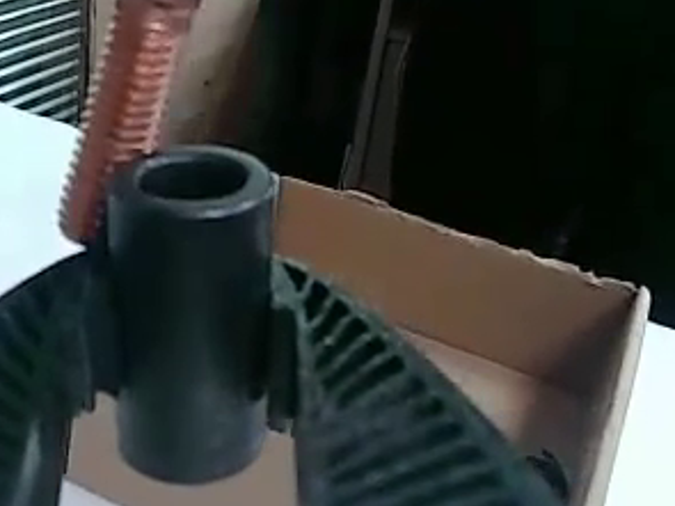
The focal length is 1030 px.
> Determine whether the black sleeve is wider than 1 cm. Return JSON.
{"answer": true}
> Checking: how far is the black sleeve from my camera right now? Use centimetres. Return JSON.
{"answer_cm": 13.1}
> Guess the length of the black sleeve. Use centimetres. Return JSON.
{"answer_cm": 4.6}
> Judging from the image, how far is the black sleeve seen at (188,310) from the bolt seen at (143,35)? Use centimetres. Return JSON.
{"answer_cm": 3.5}
